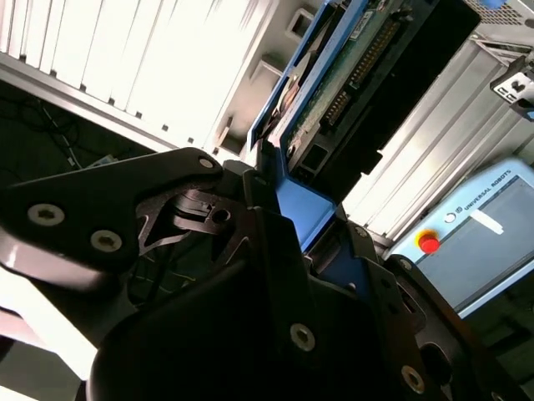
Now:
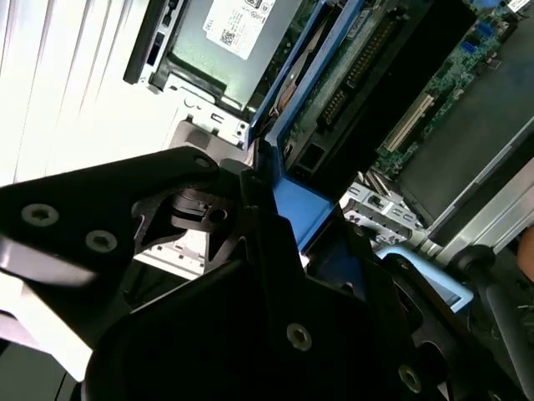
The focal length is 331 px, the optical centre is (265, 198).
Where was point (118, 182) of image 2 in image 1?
on the gripper
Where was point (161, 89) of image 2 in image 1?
out of view
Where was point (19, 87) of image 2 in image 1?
out of view
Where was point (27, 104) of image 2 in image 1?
out of view
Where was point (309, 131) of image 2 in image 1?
moved
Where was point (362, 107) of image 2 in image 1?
moved
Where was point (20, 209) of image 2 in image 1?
on the gripper
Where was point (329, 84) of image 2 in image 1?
moved
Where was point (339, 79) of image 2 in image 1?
moved
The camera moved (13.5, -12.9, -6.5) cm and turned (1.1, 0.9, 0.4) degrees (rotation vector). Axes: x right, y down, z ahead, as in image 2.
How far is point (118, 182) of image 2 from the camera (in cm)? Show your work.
Match in image 1: it moves with the camera, so can't triangulate
Depth by eye: about 8.4 cm
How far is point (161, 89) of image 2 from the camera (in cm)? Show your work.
Match in image 1: out of view, so can't triangulate
Depth by eye: about 27.7 cm
